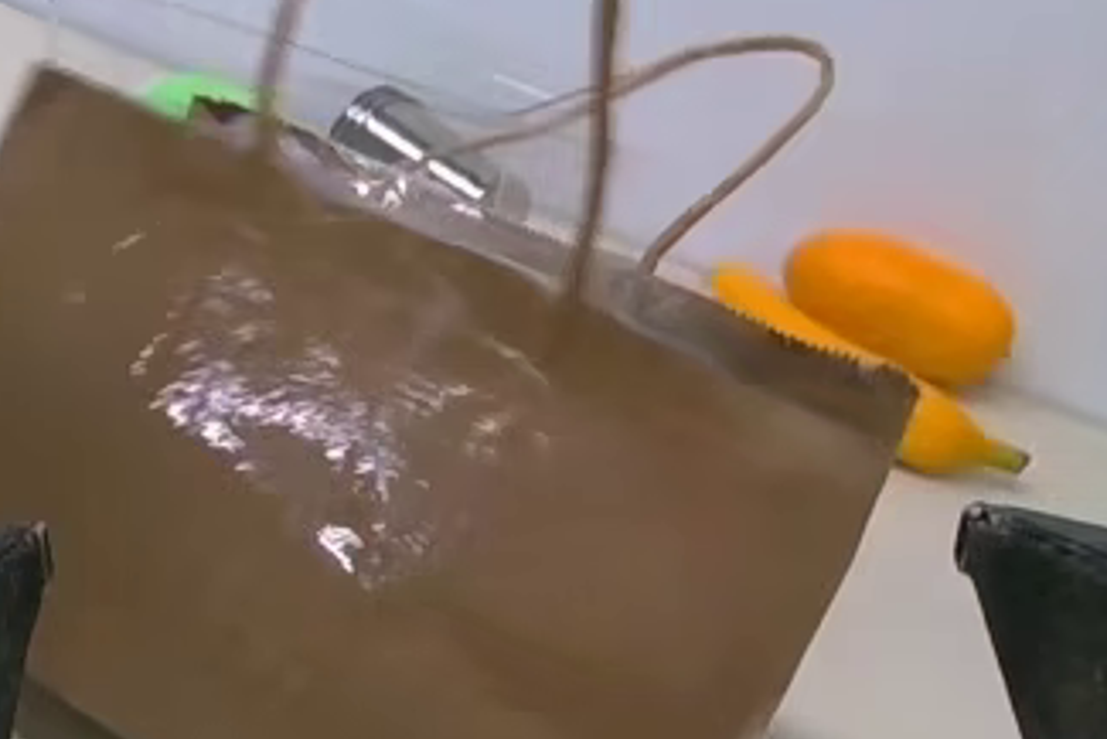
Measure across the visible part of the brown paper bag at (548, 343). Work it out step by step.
Real span ≈ 19.8 cm
Opposite edges: (62, 72), (862, 518)
Span in pixels = √((862 - 62)² + (518 - 72)²) = 916 px
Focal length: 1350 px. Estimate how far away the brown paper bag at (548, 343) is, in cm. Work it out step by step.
Depth = focal length · real span / span in pixels = 1350 · 19.8 / 916 = 29.2 cm
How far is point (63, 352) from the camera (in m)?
0.30
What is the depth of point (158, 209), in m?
0.30
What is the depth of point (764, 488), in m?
0.26
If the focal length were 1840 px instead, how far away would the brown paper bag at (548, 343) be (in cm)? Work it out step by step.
Depth = focal length · real span / span in pixels = 1840 · 19.8 / 916 = 39.8 cm
